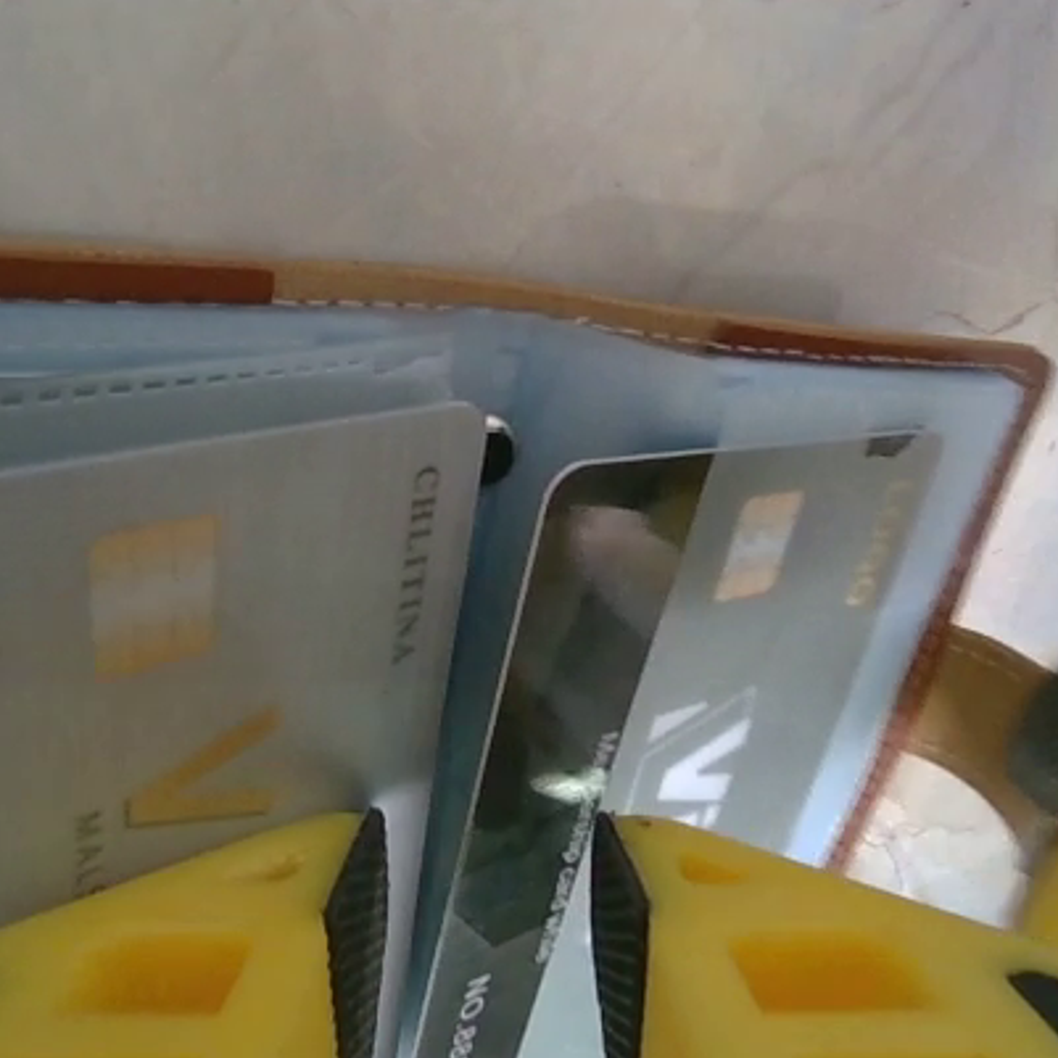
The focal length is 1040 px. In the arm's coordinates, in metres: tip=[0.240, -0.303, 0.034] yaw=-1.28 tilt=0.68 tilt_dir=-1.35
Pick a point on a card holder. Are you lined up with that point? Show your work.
Card holder: pixel (602, 397)
Going straight down, the gripper lands at: (484, 862)
Gap right in the image: about 0.013 m
Gap up in the image: about 0.041 m
Image right, in the arm's axes = (cos(yaw), sin(yaw)) = (cos(-1.28), sin(-1.28)) = (0.287, -0.958)
Image up, in the arm's axes = (-sin(yaw), cos(yaw)) = (0.958, 0.287)
Move = gap right * image right + gap up * image up = 0.013 * (0.287, -0.958) + 0.041 * (0.958, 0.287) = (0.043, -0.001) m
Goal = tip + move = (0.240, -0.303) + (0.043, -0.001) = (0.283, -0.304) m
Distance to move = sqrt(0.043^2 + (-0.001)^2) = 0.043 m
Lined up (within 0.02 m)? 0.043 >= 0.02, so no
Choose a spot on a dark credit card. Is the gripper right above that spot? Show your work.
Dark credit card: pixel (510, 961)
Going straight down, the gripper lands at: (484, 862)
Gap right in the image: about 0.003 m
Gap up in the image: about -0.018 m
Image right, in the arm's axes = (cos(yaw), sin(yaw)) = (cos(-1.28), sin(-1.28)) = (0.287, -0.958)
Image up, in the arm's axes = (-sin(yaw), cos(yaw)) = (0.958, 0.287)
Move = gap right * image right + gap up * image up = 0.003 * (0.287, -0.958) + (-0.018) * (0.958, 0.287) = (-0.016, -0.008) m
Goal = tip + move = (0.240, -0.303) + (-0.016, -0.008) = (0.224, -0.311) m
Distance to move = sqrt((-0.016)^2 + (-0.008)^2) = 0.018 m
Lined up (within 0.02 m)? 0.018 < 0.02, so yes
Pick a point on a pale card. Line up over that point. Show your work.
Pale card: pixel (48, 684)
Going straight down, the gripper lands at: (484, 862)
Gap right in the image: about -0.030 m
Gap up in the image: about 0.033 m
Image right, in the arm's axes = (cos(yaw), sin(yaw)) = (cos(-1.28), sin(-1.28)) = (0.287, -0.958)
Image up, in the arm's axes = (-sin(yaw), cos(yaw)) = (0.958, 0.287)
Move = gap right * image right + gap up * image up = -0.030 * (0.287, -0.958) + 0.033 * (0.958, 0.287) = (0.023, 0.038) m
Goal = tip + move = (0.240, -0.303) + (0.023, 0.038) = (0.263, -0.265) m
Distance to move = sqrt(0.023^2 + 0.038^2) = 0.044 m
Lined up before the move (within 0.02 m)? 0.044 >= 0.02, so no
